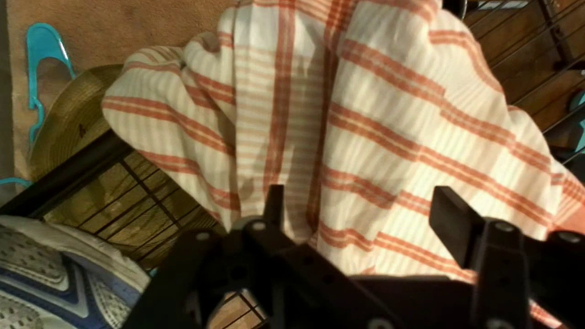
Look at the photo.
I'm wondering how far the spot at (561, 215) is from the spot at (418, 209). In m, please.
They're about 0.115 m apart.
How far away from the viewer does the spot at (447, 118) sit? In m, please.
Estimated at 0.187 m.
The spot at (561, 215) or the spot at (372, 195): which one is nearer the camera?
The spot at (372, 195) is nearer.
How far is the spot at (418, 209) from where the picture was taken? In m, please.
That's 0.195 m.
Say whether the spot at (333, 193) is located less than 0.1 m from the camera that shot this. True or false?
False.
